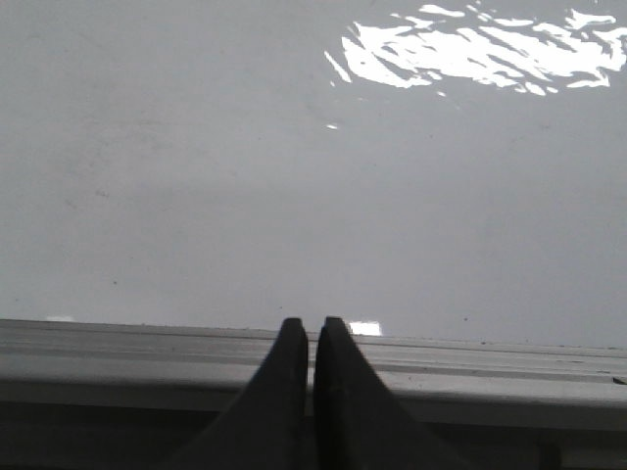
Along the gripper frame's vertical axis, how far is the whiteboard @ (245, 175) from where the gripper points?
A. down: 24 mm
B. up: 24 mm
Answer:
B
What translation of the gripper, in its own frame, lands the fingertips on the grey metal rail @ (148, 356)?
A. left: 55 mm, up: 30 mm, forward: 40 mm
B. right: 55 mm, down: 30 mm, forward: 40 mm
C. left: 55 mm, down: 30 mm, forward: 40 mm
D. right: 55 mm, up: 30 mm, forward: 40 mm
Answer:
C
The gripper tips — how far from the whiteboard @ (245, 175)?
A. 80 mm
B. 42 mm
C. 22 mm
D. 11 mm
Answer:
A
